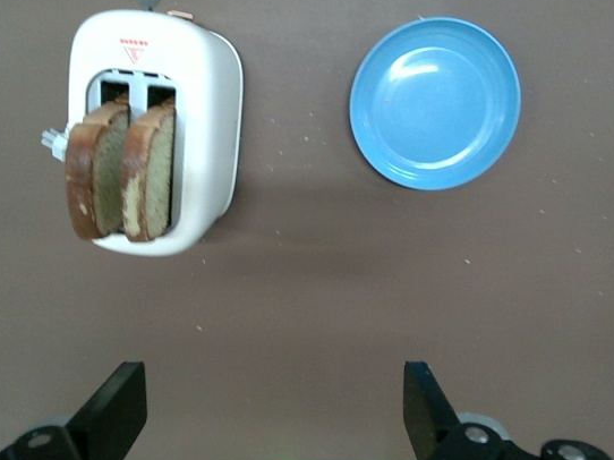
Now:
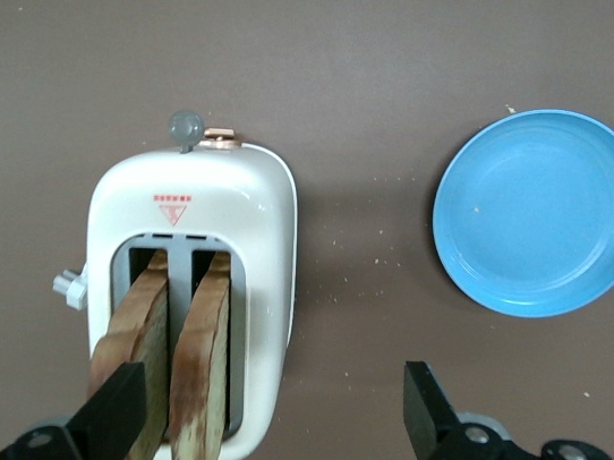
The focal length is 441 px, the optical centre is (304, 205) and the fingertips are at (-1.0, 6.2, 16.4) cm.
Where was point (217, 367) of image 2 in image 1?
[159, 156]
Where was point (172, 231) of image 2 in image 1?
[133, 69]
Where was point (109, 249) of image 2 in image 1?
[85, 80]
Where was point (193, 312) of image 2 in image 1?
[143, 117]
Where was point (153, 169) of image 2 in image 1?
[120, 19]
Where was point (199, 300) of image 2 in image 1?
[149, 114]
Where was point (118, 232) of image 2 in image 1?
[92, 67]
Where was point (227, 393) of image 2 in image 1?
[169, 200]
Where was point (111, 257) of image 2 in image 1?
[87, 87]
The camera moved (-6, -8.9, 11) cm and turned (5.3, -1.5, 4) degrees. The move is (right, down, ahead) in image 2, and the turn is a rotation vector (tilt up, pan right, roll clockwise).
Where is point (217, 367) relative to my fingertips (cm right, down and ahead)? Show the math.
In image 1: (159, 156)
Lens distortion: small
With the camera's turn undone = (159, 156) rotated by (-5.3, 1.5, -4) degrees = (171, 207)
Shift in y = 207 − 367 = -160 px
Pixels from centre = 207 − 205 = 2 px
Depth = (focal length × move down − pixels from centre × move ahead) / shift = (441 × (-8.9) − 2 × 11) / (-160) = (-3924.9 − 22) / (-160) = -3946.9 / (-160) = 24.7 cm
Right of the camera = (x − centre x) × depth / focal length = (217 − 304) × 24.7 / 441 = -4.9 cm
Down from the camera = (y − centre y) × depth / focal length = (367 − 205) × 24.7 / 441 = 9.1 cm
From the fingertips = (right, down, depth) − fingertips = (-4.9, 9.1, 24.7) − (-1.0, 6.2, 16.4) = (-3.9, 2.9, 8.3) cm
Between the fingers? no
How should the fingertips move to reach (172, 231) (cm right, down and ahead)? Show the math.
In image 1: (133, 69)
Lens distortion: small
With the camera's turn undone = (133, 69) rotated by (-5.3, 1.5, -4) degrees = (142, 125)
Shift in y = 125 − 231 = -106 px
Pixels from centre = 125 − 205 = -80 px
Depth = (focal length × move down − pixels from centre × move ahead) / shift = (441 × (-8.9) − (-80) × 11) / (-106) = (-3924.9 − (-880)) / (-106) = -3044.9 / (-106) = 28.7 cm
Right of the camera = (x − centre x) × depth / focal length = (172 − 304) × 28.7 / 441 = -8.6 cm
Down from the camera = (y − centre y) × depth / focal length = (231 − 205) × 28.7 / 441 = 1.7 cm
From the fingertips = (right, down, depth) − fingertips = (-8.6, 1.7, 28.7) − (-1.0, 6.2, 16.4) = (-7.6, -4.5, 12.3) cm
Between the fingers? no
